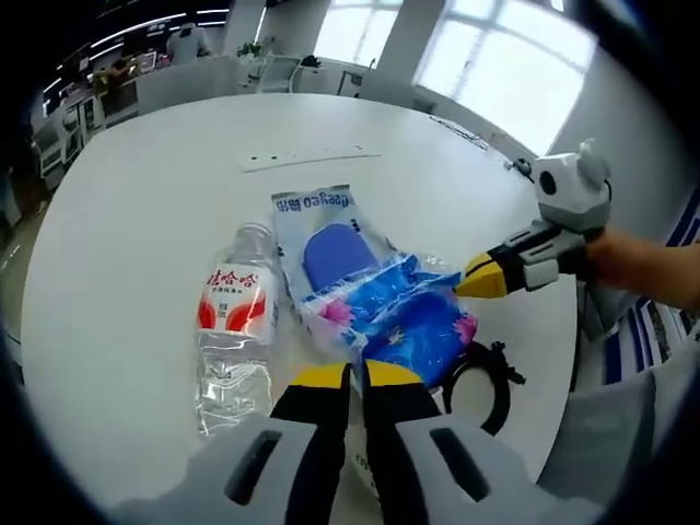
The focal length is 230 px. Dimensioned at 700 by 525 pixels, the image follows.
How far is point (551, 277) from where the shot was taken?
137 millimetres

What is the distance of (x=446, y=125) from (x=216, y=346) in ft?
5.30

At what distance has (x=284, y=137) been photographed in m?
0.40

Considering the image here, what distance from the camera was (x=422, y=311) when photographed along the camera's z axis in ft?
0.57

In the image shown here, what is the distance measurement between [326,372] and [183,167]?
1.195ft

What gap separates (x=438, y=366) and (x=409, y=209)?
25.2cm

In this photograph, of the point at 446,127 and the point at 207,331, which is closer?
the point at 207,331

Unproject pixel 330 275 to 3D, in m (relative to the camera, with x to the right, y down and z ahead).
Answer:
(-0.023, 0.013, 0.205)

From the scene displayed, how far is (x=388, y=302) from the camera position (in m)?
0.17

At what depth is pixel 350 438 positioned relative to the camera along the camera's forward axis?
130mm

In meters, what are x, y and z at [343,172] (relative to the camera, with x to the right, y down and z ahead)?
(-0.021, -0.145, 0.363)

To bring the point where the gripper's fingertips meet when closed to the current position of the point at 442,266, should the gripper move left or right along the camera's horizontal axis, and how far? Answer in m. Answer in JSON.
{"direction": "right", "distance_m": 0.086}

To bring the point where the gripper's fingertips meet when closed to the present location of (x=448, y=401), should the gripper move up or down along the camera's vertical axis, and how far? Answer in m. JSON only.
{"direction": "down", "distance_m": 0.072}

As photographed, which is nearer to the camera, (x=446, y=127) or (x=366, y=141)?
(x=366, y=141)

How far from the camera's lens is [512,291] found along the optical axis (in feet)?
0.54

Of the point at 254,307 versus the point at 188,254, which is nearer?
the point at 254,307

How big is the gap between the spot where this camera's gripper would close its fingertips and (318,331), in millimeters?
28

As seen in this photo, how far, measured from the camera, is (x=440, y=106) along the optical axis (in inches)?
79.74

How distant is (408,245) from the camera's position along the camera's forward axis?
0.28m

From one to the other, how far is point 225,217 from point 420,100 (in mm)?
2496

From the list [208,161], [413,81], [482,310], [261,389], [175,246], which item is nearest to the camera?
[261,389]

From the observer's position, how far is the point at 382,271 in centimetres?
19.3

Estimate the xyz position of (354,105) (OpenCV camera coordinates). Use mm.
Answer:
(-7, -628, 786)

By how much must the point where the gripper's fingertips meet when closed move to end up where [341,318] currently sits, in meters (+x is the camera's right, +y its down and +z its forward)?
(-0.007, -0.012, 0.023)

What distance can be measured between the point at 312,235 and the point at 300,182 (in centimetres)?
12.0

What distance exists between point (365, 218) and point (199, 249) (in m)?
0.20

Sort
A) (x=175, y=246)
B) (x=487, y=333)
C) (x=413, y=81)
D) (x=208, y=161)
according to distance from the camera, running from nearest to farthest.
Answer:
1. (x=175, y=246)
2. (x=487, y=333)
3. (x=208, y=161)
4. (x=413, y=81)
